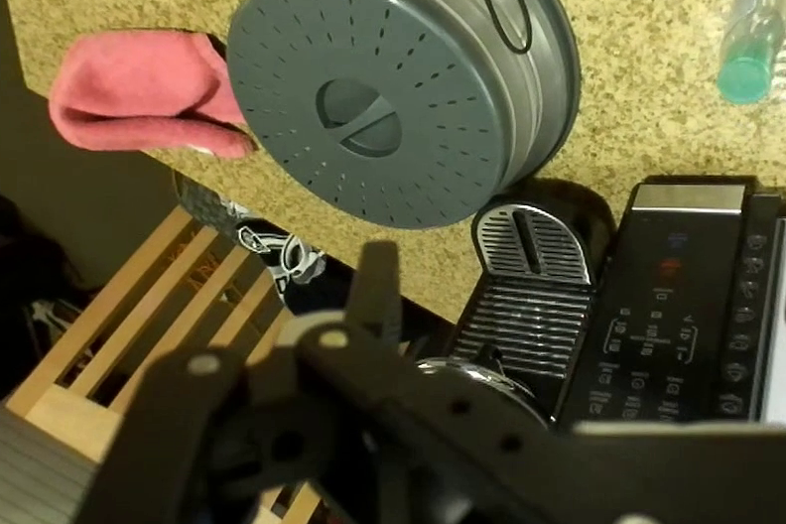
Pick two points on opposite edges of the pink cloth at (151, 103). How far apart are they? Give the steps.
Real size ≈ 11.0 cm
Opposite edges: (149, 148), (156, 30)
Apparent size = sqrt((156 - 149)^2 + (148 - 30)^2) = 118 px
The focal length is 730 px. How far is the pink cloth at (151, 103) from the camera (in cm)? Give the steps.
Depth = focal length * real size / apparent size = 730 * 11.0 / 118 = 68.1 cm
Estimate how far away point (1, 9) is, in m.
2.24
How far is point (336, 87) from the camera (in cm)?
49.2
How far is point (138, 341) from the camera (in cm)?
114.8
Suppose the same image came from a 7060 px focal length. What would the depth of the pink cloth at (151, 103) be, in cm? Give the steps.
Depth = focal length * real size / apparent size = 7060 * 11.0 / 118 = 658.1 cm
